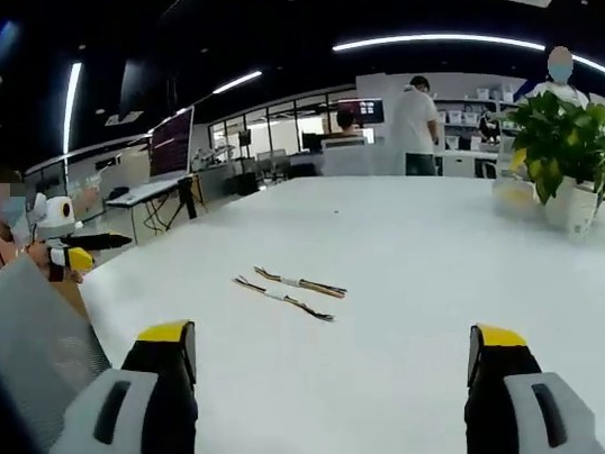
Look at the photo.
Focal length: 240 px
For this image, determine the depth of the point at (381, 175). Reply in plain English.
It's roughly 109.3 cm from the lens.
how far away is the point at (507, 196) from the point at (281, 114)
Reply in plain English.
About 608.4 cm, straight-line.
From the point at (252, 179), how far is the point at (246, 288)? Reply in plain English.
493.8 cm
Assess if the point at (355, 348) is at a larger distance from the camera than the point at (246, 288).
No.
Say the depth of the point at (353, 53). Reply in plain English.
I'd say 415.4 cm.
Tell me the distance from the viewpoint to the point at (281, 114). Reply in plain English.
Close to 569.3 cm.
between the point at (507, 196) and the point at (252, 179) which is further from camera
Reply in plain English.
the point at (252, 179)
